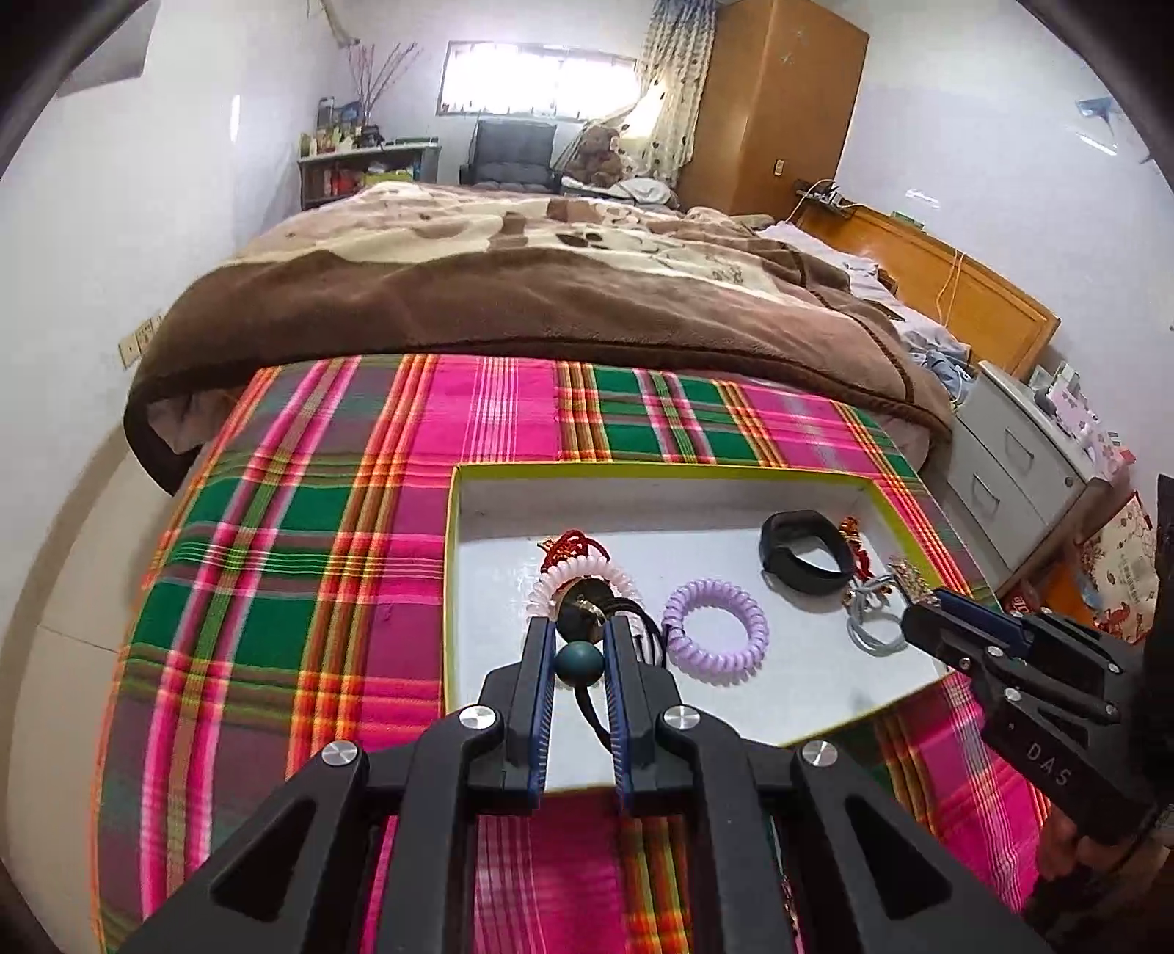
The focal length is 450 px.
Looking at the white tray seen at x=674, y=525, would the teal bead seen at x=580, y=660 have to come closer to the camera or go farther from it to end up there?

farther

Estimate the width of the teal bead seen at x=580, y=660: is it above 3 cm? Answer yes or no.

no

